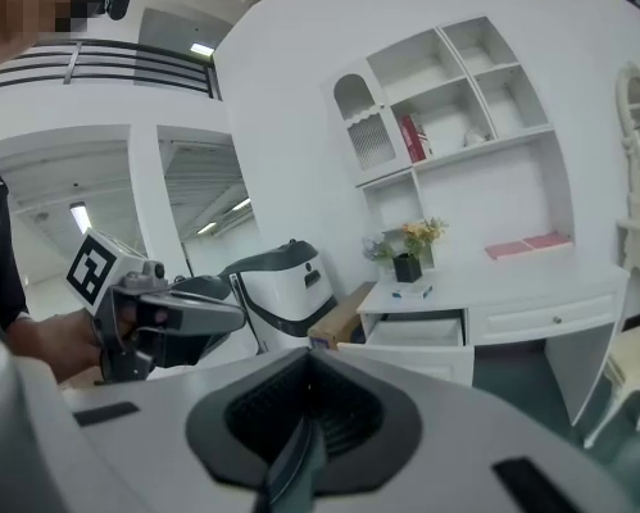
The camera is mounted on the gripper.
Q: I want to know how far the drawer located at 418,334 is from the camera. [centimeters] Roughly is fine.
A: The camera is 74cm from the drawer located at 418,334.
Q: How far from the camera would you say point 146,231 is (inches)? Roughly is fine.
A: The camera is 41in from point 146,231.
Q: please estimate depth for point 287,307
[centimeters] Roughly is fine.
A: Somewhere near 100cm.
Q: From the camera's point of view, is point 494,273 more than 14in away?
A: Yes
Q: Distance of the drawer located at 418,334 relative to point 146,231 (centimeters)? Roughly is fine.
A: It comes to 170cm.
